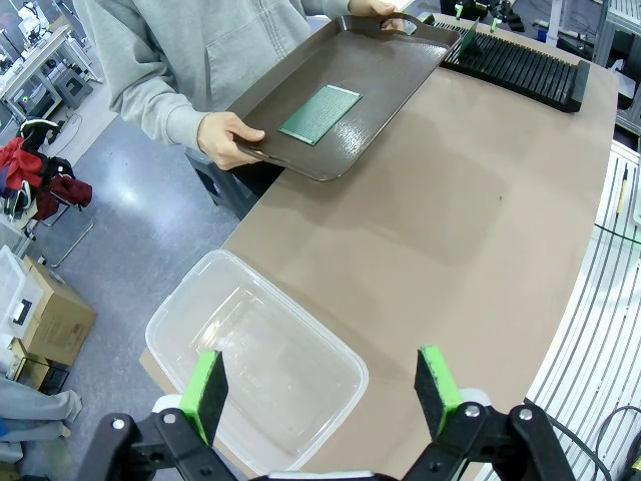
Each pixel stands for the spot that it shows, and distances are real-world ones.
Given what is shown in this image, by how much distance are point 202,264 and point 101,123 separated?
9.802ft

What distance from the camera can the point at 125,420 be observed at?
0.084m

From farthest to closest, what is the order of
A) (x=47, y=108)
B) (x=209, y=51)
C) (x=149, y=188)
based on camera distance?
(x=47, y=108) > (x=149, y=188) > (x=209, y=51)

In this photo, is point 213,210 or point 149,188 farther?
point 149,188

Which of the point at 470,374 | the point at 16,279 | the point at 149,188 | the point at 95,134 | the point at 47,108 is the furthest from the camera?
the point at 47,108

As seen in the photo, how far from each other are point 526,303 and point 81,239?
8.192 ft

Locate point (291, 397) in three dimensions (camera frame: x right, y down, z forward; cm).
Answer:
(-4.4, 23.3, 52.5)

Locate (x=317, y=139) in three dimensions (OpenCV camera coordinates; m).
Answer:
(-0.004, -0.157, 0.521)

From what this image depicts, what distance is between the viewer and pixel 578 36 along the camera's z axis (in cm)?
162.1

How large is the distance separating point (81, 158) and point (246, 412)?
2.924 m

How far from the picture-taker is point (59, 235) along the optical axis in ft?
7.168

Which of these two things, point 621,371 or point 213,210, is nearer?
point 621,371

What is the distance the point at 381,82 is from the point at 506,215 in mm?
309

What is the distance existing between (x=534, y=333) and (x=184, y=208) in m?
1.836

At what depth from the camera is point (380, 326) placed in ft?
1.779

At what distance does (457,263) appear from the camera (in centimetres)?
55.6

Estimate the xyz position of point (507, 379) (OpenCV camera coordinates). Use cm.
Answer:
(27.4, 19.5, 45.9)

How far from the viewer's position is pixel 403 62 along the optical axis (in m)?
0.554

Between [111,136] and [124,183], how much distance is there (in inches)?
27.03

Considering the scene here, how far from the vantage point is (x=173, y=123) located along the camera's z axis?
55.1 cm

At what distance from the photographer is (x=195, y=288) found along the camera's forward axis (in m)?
0.555

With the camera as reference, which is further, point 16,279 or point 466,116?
point 16,279

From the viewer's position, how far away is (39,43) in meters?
2.576
